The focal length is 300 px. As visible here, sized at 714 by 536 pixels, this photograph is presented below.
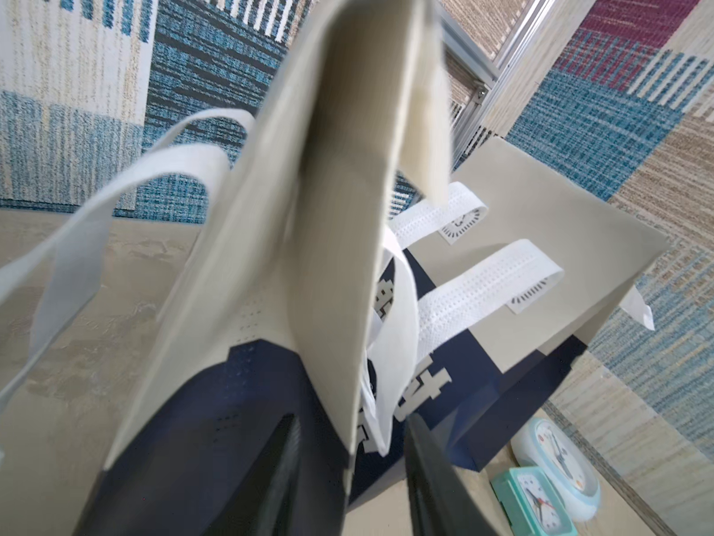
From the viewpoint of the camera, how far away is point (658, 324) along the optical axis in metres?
0.461

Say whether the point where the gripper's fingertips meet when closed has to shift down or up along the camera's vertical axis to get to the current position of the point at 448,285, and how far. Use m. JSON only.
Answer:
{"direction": "up", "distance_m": 0.038}

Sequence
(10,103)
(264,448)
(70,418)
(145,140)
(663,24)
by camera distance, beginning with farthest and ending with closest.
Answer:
(663,24), (145,140), (10,103), (70,418), (264,448)

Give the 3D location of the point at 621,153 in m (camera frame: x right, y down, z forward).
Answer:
(0.429, -0.175, 0.483)

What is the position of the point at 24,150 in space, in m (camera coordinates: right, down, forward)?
(-0.354, -0.118, 0.314)

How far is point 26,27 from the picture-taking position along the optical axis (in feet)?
0.868

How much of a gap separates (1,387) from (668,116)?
31.65 inches

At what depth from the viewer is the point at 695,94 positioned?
42.3 centimetres

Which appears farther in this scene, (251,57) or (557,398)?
(557,398)

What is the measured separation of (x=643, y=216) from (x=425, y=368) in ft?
1.677

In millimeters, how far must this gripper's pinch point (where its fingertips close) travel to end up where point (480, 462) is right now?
295

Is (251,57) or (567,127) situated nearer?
(251,57)

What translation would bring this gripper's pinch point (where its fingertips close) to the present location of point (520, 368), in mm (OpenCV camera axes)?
(90, 3, 70)

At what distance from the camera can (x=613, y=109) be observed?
0.489 m

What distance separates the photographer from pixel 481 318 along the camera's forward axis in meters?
0.176

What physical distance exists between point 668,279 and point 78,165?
81.2 centimetres

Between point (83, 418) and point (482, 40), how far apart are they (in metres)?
0.715

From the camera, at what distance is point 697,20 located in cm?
41.9

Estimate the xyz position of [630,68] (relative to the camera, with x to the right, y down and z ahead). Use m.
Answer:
(0.436, -0.298, 0.472)

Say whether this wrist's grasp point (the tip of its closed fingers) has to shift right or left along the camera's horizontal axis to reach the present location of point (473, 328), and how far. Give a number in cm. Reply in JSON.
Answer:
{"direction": "right", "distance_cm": 6.9}

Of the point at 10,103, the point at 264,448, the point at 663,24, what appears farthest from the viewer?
the point at 663,24

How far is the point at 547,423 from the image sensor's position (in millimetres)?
425

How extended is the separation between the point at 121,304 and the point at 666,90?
0.764 metres

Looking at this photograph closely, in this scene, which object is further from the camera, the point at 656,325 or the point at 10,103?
the point at 656,325

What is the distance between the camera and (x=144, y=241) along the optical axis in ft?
1.192

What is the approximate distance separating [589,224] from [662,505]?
21.94 inches

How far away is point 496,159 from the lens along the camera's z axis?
21.2cm
